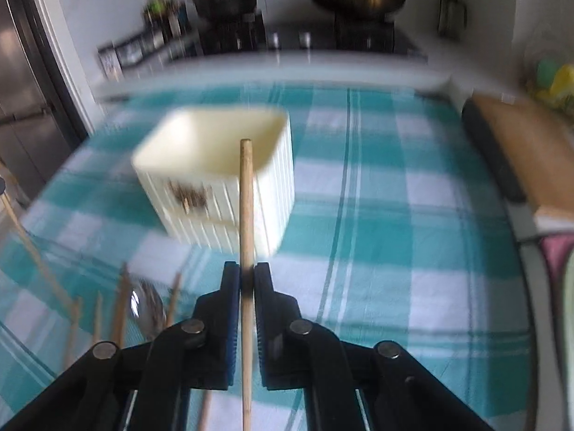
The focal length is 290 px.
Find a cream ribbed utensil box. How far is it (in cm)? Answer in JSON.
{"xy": [189, 208], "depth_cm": 30.7}
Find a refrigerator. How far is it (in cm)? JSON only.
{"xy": [20, 90], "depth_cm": 80.8}
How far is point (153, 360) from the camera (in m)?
0.07
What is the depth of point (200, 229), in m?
0.34
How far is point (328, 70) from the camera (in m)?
0.60
